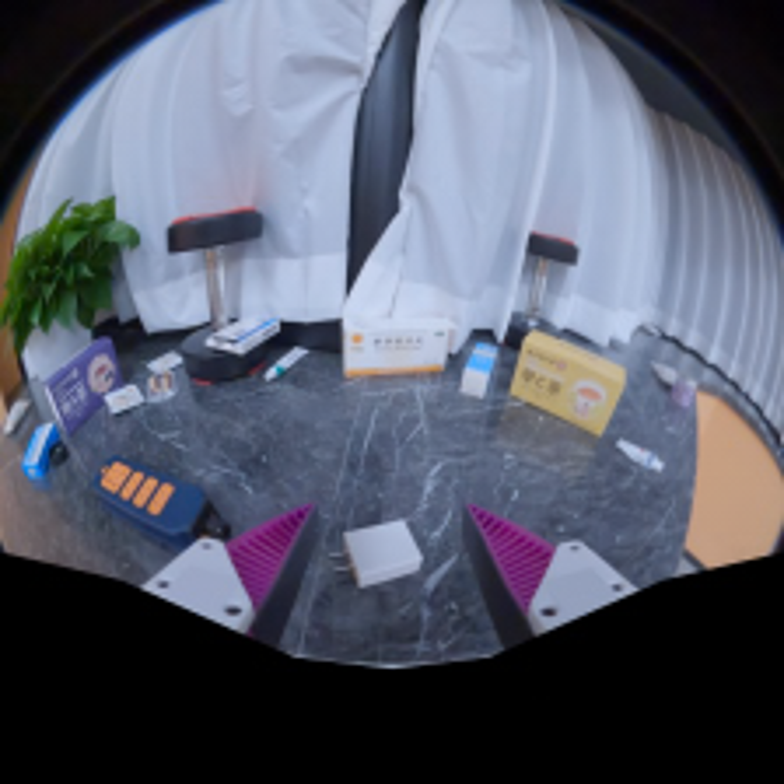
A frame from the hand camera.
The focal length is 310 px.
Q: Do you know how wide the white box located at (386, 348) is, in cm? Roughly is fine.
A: 9 centimetres
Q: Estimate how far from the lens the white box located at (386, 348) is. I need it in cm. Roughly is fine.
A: 48 centimetres
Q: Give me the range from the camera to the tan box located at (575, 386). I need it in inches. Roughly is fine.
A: 16 inches
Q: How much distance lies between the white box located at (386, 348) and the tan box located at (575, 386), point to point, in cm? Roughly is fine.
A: 30 centimetres
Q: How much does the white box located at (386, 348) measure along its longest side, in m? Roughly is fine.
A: 0.17 metres
